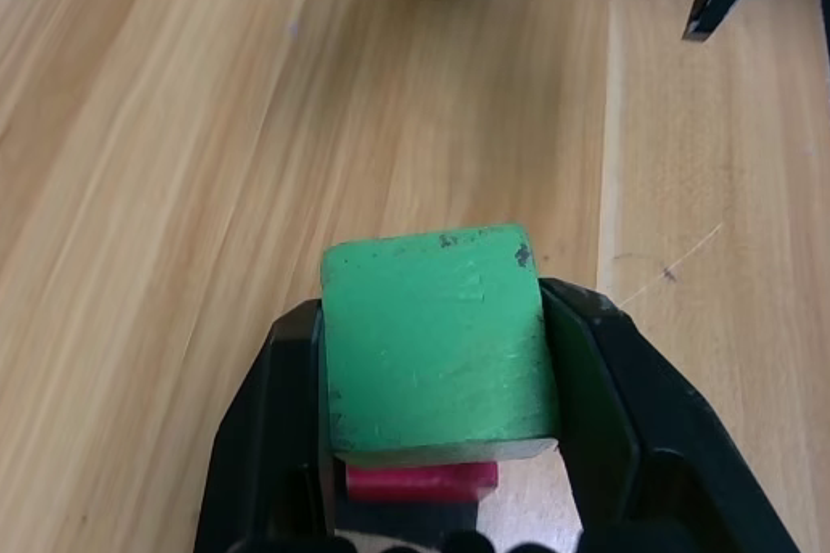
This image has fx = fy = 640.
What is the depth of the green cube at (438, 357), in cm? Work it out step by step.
Actual size ≈ 4.6 cm
Edge pixels: (428, 233), (447, 462)
Size in the image = √((447 - 428)² + (462 - 233)²) = 230 px
Depth = focal length × actual size / size in the image = 640 × 4.6 / 230 = 12.8 cm
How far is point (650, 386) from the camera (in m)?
0.090
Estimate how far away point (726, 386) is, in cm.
21.3
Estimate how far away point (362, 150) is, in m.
0.254
